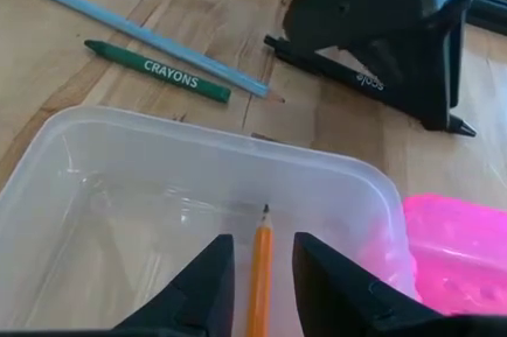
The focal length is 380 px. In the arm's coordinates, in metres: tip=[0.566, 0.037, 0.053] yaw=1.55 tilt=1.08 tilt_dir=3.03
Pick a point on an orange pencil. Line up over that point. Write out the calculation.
Orange pencil: at (256, 288)
Spot straight below the gripper: (230, 310)
Offset right in the image: about 0.009 m
Offset up in the image: about 0.007 m
Image right, in the arm's axes = (cos(yaw), sin(yaw)) = (cos(1.55), sin(1.55)) = (0.021, 1.000)
Image up, in the arm's axes = (-sin(yaw), cos(yaw)) = (-1.000, 0.021)
Move = offset right * image right + offset up * image up = 0.009 * (0.021, 1.000) + 0.007 * (-1.000, 0.021) = (-0.007, 0.009) m
Target = tip + move = (0.566, 0.037) + (-0.007, 0.009) = (0.559, 0.046) m
Length of the move = sqrt((-0.007)^2 + 0.009^2) = 0.011 m
Lined up before the move (within 0.02 m)? 0.011 < 0.02, so yes
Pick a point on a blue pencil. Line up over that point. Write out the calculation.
Blue pencil: at (160, 43)
Spot straight below the gripper: (230, 310)
Offset right in the image: about -0.044 m
Offset up in the image: about 0.155 m
Image right, in the arm's axes = (cos(yaw), sin(yaw)) = (cos(1.55), sin(1.55)) = (0.021, 1.000)
Image up, in the arm's axes = (-sin(yaw), cos(yaw)) = (-1.000, 0.021)
Move = offset right * image right + offset up * image up = -0.044 * (0.021, 1.000) + 0.155 * (-1.000, 0.021) = (-0.156, -0.041) m
Target = tip + move = (0.566, 0.037) + (-0.156, -0.041) = (0.410, -0.004) m
Length of the move = sqrt((-0.156)^2 + (-0.041)^2) = 0.161 m
Lined up before the move (within 0.02 m)? 0.161 >= 0.02, so no
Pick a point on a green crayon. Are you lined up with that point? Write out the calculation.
Green crayon: at (157, 69)
Spot straight below the gripper: (230, 310)
Offset right in the image: about -0.043 m
Offset up in the image: about 0.127 m
Image right, in the arm's axes = (cos(yaw), sin(yaw)) = (cos(1.55), sin(1.55)) = (0.021, 1.000)
Image up, in the arm's axes = (-sin(yaw), cos(yaw)) = (-1.000, 0.021)
Move = offset right * image right + offset up * image up = -0.043 * (0.021, 1.000) + 0.127 * (-1.000, 0.021) = (-0.128, -0.040) m
Target = tip + move = (0.566, 0.037) + (-0.128, -0.040) = (0.438, -0.003) m
Length of the move = sqrt((-0.128)^2 + (-0.040)^2) = 0.134 m
Lined up (within 0.02 m)? 0.134 >= 0.02, so no
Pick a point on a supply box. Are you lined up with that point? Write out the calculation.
Supply box: at (78, 148)
Spot straight below the gripper: (230, 310)
Offset right in the image: about -0.065 m
Offset up in the image: about 0.053 m
Image right, in the arm's axes = (cos(yaw), sin(yaw)) = (cos(1.55), sin(1.55)) = (0.021, 1.000)
Image up, in the arm's axes = (-sin(yaw), cos(yaw)) = (-1.000, 0.021)
Move = offset right * image right + offset up * image up = -0.065 * (0.021, 1.000) + 0.053 * (-1.000, 0.021) = (-0.054, -0.064) m
Target = tip + move = (0.566, 0.037) + (-0.054, -0.064) = (0.512, -0.027) m
Length of the move = sqrt((-0.054)^2 + (-0.064)^2) = 0.084 m
Lined up (within 0.02 m)? 0.084 >= 0.02, so no
